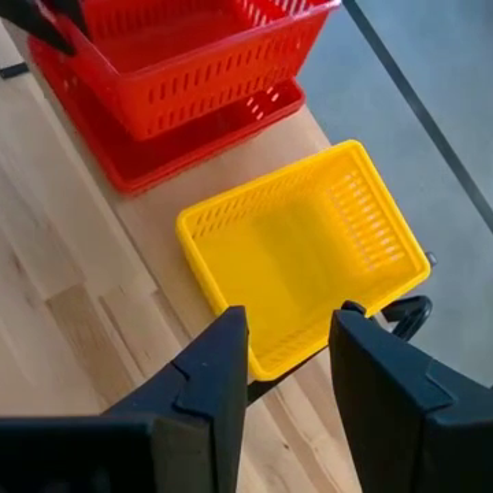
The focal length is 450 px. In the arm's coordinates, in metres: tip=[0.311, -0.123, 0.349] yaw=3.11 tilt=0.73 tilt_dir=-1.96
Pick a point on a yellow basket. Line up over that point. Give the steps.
Yellow basket: pixel (300, 244)
Going straight down, the gripper lands at: (151, 372)
Error right in the image ≈ 0.096 m
Error up in the image ≈ 0.096 m
Image right, in the arm's axes = (cos(yaw), sin(yaw)) = (cos(3.11), sin(3.11)) = (-1.000, 0.032)
Image up, in the arm's axes = (-sin(yaw), cos(yaw)) = (-0.032, -1.000)
Move = error right × image right + error up × image up = 0.096 × (-1.000, 0.032) + 0.096 × (-0.032, -1.000) = (-0.099, -0.093) m
Target = tip + move = (0.311, -0.123) + (-0.099, -0.093) = (0.212, -0.216) m
Distance to move = √((-0.099)² + (-0.093)²) = 0.136 m
Lined up already (within 0.02 m)? 0.136 ≥ 0.02, so no
